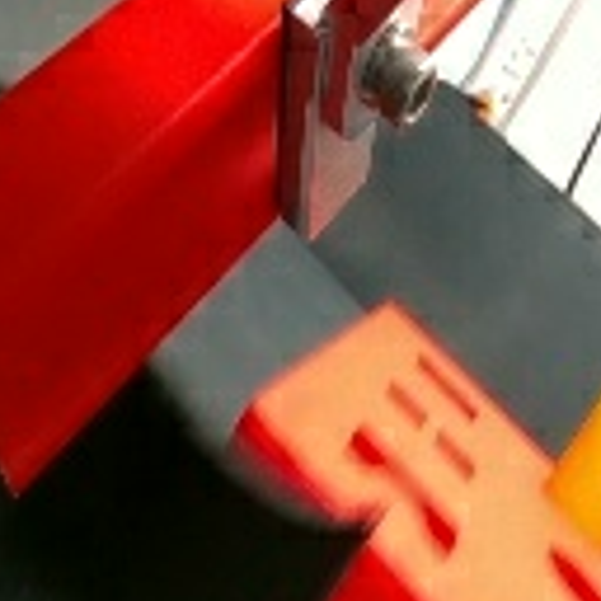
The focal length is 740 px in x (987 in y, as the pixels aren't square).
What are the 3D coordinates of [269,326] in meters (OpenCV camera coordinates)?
(-0.019, 0.011, 0.432)

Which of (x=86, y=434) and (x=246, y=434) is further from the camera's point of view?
(x=246, y=434)

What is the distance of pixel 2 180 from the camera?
9.5 cm

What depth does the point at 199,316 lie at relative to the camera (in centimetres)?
37.2

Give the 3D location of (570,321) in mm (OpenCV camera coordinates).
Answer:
(193, 11, 548)

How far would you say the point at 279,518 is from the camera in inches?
6.24

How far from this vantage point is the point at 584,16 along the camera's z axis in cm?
64.1

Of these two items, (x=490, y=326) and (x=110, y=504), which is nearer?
(x=110, y=504)

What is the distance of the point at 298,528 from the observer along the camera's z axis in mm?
157

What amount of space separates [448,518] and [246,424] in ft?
0.275

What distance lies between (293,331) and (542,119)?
30.4 centimetres

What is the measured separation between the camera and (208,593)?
0.165m

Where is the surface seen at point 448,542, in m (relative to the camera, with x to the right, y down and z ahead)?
(0.049, 0.061, 0.255)

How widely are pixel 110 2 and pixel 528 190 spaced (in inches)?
12.75

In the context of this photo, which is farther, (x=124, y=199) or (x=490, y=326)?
(x=490, y=326)

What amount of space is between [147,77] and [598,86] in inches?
23.61

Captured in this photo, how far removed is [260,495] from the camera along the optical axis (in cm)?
16.1

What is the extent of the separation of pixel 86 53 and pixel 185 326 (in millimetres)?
254

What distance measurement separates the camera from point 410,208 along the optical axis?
0.593 meters

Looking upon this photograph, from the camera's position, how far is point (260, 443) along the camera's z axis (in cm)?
21.3

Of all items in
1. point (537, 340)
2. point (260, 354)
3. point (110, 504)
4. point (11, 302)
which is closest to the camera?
point (11, 302)

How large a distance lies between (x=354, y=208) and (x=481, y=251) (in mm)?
103

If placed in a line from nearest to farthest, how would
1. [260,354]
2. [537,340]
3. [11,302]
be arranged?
1. [11,302]
2. [260,354]
3. [537,340]
